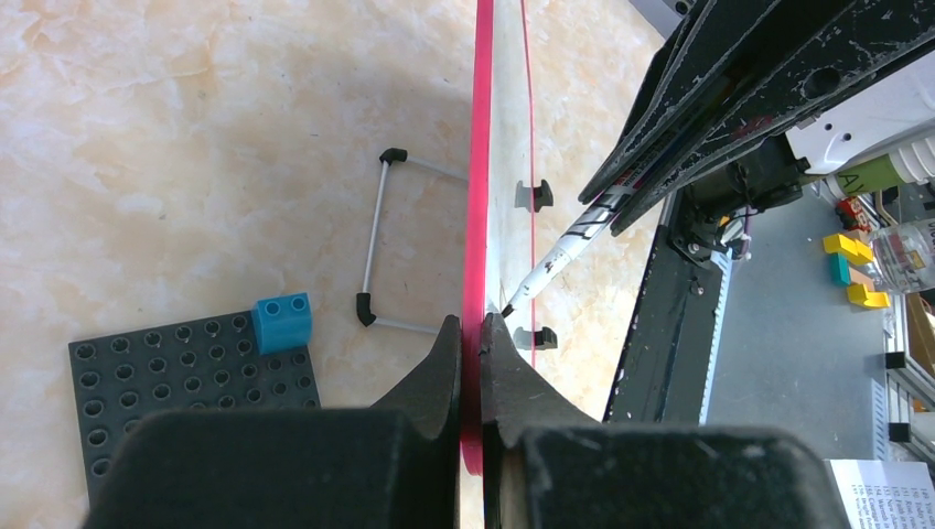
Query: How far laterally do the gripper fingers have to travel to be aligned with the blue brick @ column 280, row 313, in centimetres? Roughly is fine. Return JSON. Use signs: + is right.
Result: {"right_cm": -12}
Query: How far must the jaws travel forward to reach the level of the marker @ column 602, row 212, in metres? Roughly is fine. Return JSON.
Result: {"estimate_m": 0.05}
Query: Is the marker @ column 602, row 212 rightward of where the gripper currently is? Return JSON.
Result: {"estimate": true}
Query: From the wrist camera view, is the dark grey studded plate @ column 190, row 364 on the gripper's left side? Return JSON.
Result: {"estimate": true}
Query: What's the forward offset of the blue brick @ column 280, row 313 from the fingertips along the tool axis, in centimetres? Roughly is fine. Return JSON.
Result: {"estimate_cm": 9}
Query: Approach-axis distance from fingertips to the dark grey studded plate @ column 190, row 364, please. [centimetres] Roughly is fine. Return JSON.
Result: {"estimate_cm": 6}
